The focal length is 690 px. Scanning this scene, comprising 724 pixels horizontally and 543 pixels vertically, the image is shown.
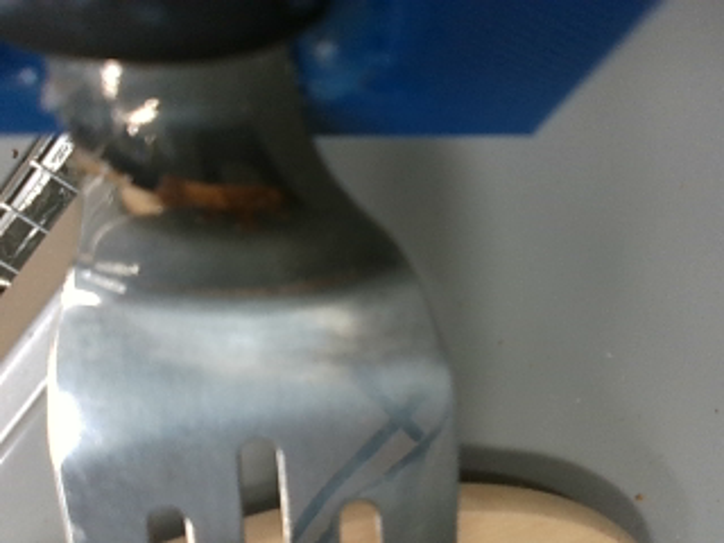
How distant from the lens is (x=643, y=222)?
13.7 centimetres

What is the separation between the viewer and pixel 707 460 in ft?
0.538

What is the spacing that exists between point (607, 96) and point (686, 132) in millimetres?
18

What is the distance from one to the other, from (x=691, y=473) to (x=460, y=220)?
0.292ft

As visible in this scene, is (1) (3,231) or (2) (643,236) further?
(1) (3,231)

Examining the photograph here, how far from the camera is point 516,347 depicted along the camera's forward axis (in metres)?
0.143

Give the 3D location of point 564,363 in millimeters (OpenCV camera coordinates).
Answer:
(40, 20, 147)

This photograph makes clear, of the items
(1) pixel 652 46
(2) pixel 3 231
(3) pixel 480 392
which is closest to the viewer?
(1) pixel 652 46

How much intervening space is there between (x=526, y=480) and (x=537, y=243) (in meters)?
0.057

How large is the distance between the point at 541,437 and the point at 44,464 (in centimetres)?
10.3

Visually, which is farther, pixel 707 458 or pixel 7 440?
pixel 707 458

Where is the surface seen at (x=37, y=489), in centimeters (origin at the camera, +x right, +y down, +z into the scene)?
(-6.7, 4.4, 13.8)

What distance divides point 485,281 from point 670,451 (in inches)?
2.59

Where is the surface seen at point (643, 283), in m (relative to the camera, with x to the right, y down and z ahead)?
(0.055, 0.003, 0.142)

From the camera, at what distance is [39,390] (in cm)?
13.1

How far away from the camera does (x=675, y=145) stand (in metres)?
0.132

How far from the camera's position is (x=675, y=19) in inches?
4.83

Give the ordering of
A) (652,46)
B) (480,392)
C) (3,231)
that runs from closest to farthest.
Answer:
(652,46), (480,392), (3,231)

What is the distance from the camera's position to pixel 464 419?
0.148 meters

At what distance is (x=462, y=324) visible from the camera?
0.139 meters

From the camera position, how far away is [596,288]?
0.141m

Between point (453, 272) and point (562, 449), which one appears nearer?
point (453, 272)

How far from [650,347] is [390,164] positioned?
0.070 m
